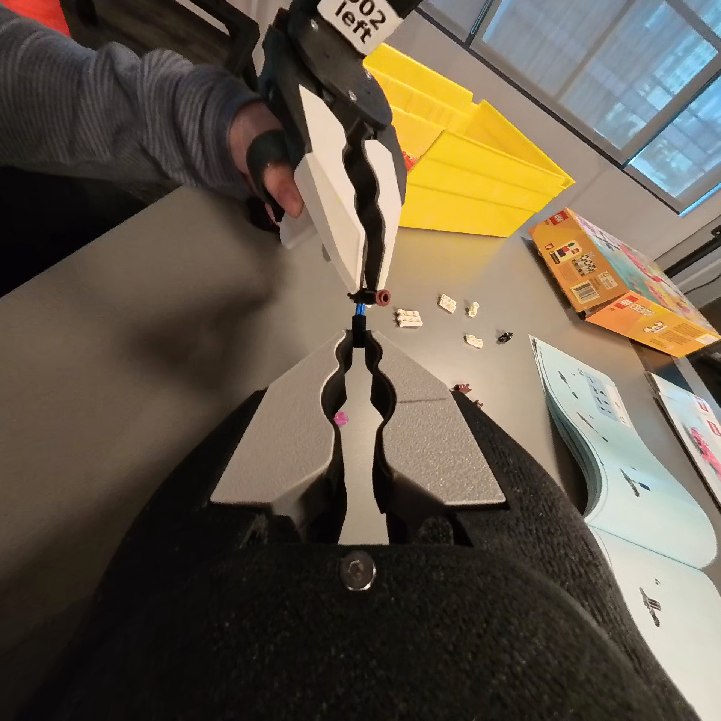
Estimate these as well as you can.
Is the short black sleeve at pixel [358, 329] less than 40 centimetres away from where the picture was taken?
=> yes
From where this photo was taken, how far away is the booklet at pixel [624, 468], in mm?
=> 234 millimetres or so.
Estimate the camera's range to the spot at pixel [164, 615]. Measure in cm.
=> Estimated at 4.5 centimetres.
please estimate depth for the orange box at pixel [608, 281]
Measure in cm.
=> Maybe 39.8 centimetres.
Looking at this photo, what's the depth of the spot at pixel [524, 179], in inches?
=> 14.0 inches, roughly.
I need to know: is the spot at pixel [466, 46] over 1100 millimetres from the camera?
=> yes
